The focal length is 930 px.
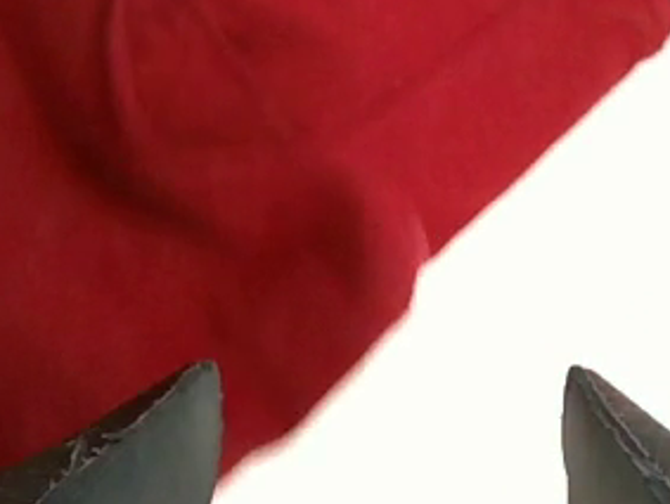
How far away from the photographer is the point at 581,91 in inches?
13.14

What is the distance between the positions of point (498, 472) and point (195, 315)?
0.203 metres

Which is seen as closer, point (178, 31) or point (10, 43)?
point (10, 43)

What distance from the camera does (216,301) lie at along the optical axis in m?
0.239

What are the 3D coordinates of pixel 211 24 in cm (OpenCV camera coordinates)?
(-3.1, -5.8, 24.2)

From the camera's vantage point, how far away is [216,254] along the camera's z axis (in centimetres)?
23.9

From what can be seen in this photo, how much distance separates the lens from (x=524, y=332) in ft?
1.256

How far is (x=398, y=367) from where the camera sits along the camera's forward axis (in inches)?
13.17

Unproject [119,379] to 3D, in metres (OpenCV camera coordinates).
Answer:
(-0.052, 0.031, 0.232)

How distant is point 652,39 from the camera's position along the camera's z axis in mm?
354

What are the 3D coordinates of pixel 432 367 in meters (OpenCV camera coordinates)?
(0.037, 0.043, 0.347)

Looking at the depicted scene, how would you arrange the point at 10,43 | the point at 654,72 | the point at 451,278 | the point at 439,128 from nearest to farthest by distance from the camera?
the point at 10,43, the point at 439,128, the point at 451,278, the point at 654,72

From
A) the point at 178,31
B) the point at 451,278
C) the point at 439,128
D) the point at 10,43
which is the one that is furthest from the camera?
the point at 451,278

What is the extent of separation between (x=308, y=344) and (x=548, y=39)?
150mm

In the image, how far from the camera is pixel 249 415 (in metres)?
0.242

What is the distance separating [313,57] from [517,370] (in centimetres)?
18.2

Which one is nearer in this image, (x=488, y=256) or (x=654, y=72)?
(x=488, y=256)

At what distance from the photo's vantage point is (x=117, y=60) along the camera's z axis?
0.220m

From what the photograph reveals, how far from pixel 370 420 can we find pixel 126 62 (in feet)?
0.525

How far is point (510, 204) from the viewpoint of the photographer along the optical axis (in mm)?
357

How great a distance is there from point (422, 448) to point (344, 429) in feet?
0.151

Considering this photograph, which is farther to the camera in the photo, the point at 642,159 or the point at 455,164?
the point at 642,159

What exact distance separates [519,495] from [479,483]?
0.035 meters
